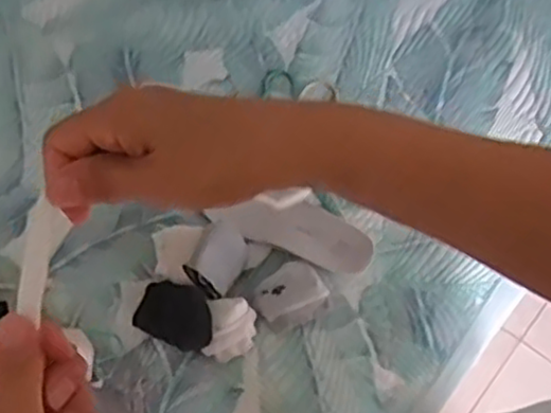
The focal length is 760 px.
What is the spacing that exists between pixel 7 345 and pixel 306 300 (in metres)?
0.638

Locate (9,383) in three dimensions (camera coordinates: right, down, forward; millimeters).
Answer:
(-116, 78, 325)

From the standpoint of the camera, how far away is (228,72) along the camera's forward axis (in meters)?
1.134

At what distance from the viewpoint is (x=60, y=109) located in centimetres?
112.7

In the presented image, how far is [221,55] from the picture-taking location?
114.7cm

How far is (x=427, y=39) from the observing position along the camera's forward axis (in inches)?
44.47

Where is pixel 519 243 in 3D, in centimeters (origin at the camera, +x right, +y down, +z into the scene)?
(11.6, 1.8, 35.7)

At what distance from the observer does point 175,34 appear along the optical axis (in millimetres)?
1181

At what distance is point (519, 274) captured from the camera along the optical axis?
0.366 meters

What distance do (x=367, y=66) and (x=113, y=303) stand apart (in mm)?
521

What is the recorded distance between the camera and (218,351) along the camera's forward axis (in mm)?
952

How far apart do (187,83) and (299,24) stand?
18.9cm

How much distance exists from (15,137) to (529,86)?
0.744 meters

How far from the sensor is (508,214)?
1.166ft

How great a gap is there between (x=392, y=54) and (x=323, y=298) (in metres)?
0.421

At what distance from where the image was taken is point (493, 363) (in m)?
1.251

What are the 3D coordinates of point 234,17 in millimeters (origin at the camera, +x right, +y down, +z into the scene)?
(-60, -279, 1176)
